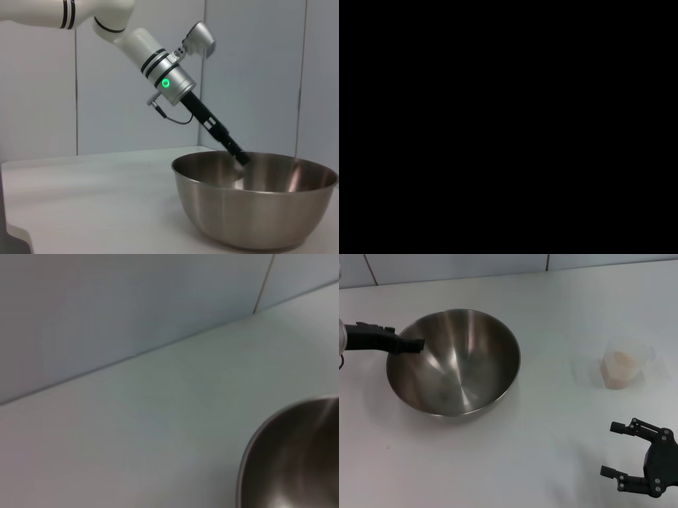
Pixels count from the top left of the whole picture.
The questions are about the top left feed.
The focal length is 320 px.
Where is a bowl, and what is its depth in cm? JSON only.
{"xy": [254, 212], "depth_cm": 36.0}
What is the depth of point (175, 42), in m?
0.947
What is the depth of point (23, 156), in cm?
81.7
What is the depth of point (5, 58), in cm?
75.8
